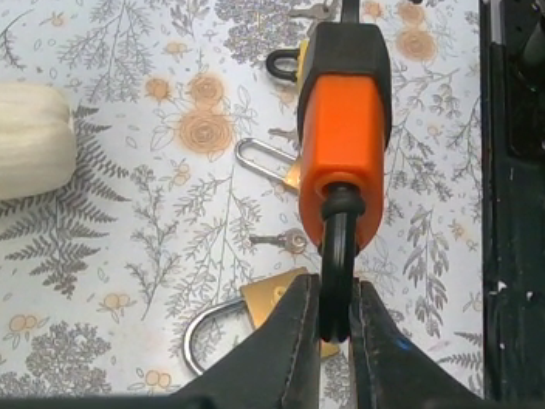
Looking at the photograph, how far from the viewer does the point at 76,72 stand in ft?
1.684

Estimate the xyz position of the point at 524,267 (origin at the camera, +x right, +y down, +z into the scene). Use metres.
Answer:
(0.204, 0.051, 0.471)

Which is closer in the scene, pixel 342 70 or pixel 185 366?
pixel 342 70

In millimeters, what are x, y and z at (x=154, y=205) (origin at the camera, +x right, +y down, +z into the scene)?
(-87, 1, 465)

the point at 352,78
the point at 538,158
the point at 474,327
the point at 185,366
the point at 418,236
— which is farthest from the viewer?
the point at 538,158

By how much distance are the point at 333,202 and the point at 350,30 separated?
4.5 centimetres

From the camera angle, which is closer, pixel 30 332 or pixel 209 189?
pixel 30 332

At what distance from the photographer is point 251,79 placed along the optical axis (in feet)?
1.731

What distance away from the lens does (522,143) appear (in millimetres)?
519

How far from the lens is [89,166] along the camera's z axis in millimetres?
475

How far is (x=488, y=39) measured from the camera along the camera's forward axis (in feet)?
1.897

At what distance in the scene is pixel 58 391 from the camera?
399 millimetres

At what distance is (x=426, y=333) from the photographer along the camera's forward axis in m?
0.436

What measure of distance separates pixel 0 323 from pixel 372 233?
348mm

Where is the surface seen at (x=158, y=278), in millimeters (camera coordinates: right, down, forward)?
(-79, 52, 440)

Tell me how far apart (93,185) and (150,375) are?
15.0 cm

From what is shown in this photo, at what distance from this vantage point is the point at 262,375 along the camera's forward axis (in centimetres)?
8.6

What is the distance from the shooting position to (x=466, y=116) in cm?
53.2

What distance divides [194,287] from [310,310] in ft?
1.071

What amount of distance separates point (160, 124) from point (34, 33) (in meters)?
0.135

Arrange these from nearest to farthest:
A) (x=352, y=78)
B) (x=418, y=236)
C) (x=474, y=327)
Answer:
(x=352, y=78) → (x=474, y=327) → (x=418, y=236)

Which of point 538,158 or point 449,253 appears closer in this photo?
point 449,253

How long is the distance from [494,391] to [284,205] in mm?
210
